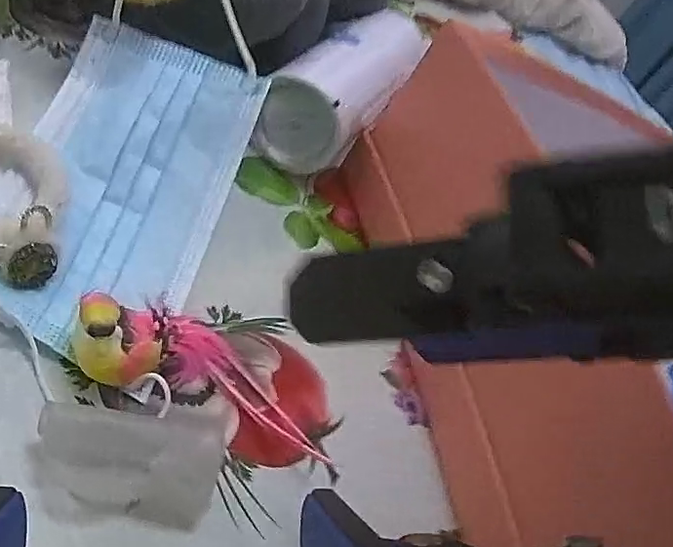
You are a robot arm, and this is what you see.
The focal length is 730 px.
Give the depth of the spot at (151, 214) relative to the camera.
roughly 32.8 centimetres

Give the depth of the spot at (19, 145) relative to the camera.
roughly 28.8 centimetres

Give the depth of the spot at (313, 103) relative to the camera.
roughly 39.2 centimetres

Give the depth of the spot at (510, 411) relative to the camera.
roughly 30.8 centimetres

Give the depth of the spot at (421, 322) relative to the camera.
roughly 14.1 centimetres

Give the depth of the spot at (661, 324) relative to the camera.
roughly 10.3 centimetres

